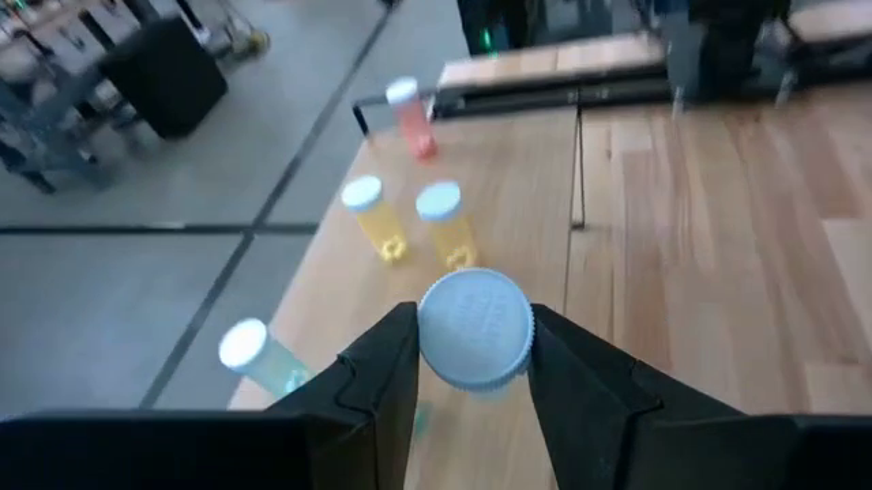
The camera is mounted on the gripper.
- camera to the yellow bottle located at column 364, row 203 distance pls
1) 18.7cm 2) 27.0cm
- 2)
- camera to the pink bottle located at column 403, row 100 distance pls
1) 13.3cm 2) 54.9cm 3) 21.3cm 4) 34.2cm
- 4)
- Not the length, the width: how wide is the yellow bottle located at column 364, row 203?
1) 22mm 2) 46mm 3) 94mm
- 1)
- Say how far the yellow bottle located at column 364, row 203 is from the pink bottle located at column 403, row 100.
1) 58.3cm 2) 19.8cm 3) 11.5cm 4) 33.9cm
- 3)
